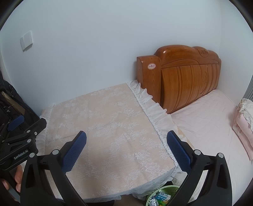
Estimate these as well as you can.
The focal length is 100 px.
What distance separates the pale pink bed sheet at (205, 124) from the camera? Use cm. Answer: 69.7 centimeters
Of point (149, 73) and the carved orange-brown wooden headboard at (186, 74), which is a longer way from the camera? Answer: the carved orange-brown wooden headboard at (186, 74)
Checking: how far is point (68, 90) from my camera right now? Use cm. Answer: 54.8 centimeters
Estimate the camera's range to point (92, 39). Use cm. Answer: 41.9 centimeters
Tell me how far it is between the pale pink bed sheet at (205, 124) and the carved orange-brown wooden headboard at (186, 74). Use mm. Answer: 513 millimeters
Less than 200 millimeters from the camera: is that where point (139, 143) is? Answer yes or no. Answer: no
